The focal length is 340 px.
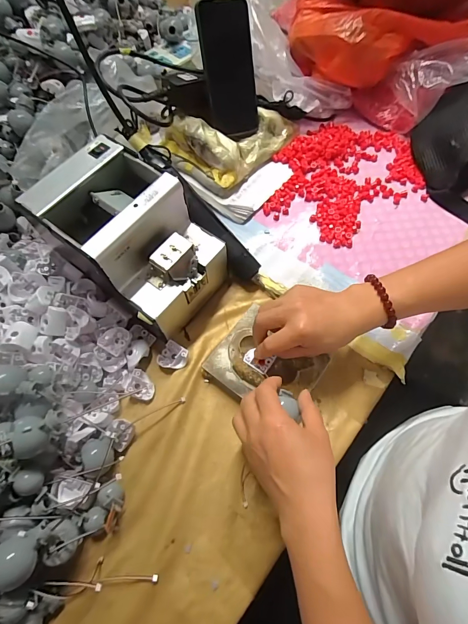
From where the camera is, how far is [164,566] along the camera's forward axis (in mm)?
335

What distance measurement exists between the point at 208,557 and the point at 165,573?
0.145 feet

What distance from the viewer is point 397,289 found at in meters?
0.34

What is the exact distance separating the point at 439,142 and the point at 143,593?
2.265 ft

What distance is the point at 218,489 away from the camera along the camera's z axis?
0.36m

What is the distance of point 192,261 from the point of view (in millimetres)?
385

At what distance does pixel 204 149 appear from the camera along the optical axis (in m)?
0.52

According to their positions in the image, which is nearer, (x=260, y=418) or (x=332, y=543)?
(x=332, y=543)

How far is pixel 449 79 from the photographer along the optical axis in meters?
0.52

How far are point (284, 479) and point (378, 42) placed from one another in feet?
2.03

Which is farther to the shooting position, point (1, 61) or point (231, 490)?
point (1, 61)

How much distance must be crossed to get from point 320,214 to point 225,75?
0.864ft

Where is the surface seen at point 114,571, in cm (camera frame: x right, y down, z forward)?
(-11.8, 25.6, 33.6)

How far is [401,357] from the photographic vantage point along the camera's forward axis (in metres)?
0.41

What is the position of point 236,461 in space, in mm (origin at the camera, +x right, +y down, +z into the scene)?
(2, 163, 371)

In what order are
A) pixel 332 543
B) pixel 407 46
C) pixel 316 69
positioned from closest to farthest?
pixel 332 543 → pixel 407 46 → pixel 316 69

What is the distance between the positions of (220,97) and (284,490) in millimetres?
555

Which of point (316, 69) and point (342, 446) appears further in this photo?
point (316, 69)

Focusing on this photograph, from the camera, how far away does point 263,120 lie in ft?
1.83

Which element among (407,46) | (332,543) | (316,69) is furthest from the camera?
(316,69)

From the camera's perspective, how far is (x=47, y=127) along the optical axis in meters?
0.51

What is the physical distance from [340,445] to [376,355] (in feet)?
0.38

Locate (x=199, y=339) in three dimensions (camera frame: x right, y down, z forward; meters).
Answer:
(-0.044, 0.035, 0.436)
